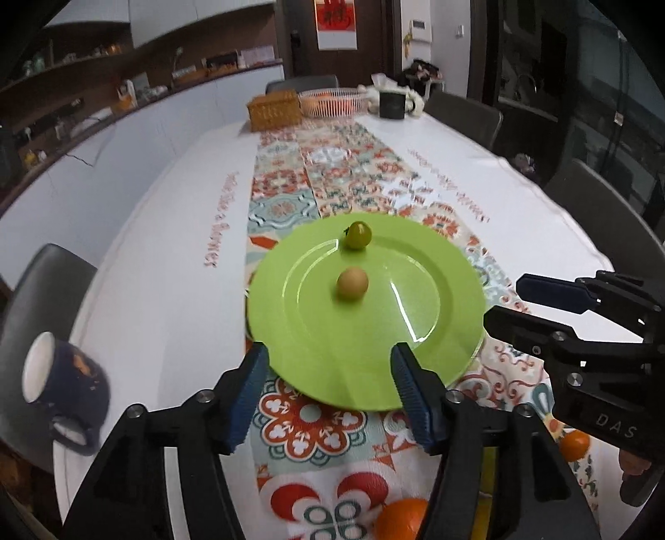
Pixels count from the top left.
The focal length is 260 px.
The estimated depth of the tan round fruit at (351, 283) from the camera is 22.1 cm.
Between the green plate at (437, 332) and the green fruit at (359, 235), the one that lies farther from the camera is the green fruit.
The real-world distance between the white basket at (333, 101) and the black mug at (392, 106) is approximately 18.8 cm.
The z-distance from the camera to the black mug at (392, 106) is 63.8 cm.
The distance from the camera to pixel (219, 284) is 26.3 cm.
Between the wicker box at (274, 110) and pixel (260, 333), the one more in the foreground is pixel (260, 333).
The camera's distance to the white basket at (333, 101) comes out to 66.2 cm.
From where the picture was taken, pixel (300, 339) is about 20.4 cm away.
